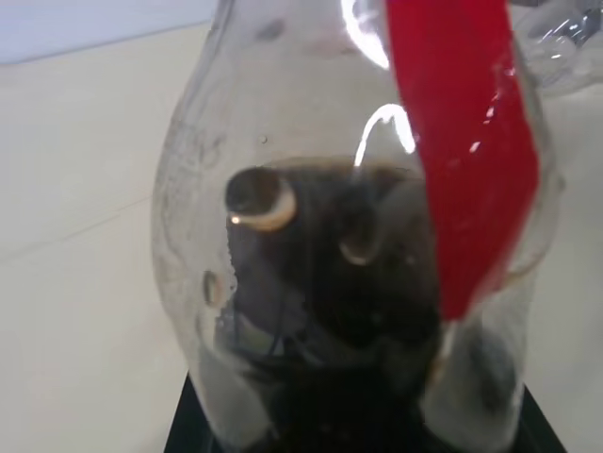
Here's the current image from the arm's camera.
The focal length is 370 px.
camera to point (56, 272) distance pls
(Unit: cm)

21.2 cm

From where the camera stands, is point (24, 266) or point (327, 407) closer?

Point (327, 407)

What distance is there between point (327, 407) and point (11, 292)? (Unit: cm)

21.9 cm

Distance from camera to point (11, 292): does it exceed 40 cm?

No

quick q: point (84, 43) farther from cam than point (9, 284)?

Yes

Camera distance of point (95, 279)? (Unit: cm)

20.6 cm

